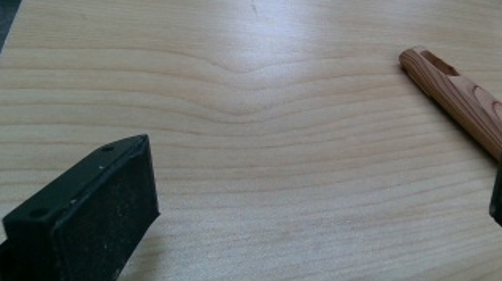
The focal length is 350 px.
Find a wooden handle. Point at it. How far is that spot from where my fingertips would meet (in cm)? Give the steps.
Where the fingertips would meet: pixel (318, 149), depth ≈ 11.2 cm
Wooden handle: pixel (491, 123), depth ≈ 15.4 cm
Ahead = object depth − fingertip depth = 15.4 − 11.2 = 4.2 cm
Right of the fingertips ≈ 8.2 cm
Down from the fingertips ≈ -1.1 cm
Total distance = √(ahead² + right² + down²) = √(4.2² + 8.2² + (-1.1)²) = 9.3 cm
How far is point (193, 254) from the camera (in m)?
0.105
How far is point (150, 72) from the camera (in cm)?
14.4
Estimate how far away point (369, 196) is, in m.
0.132
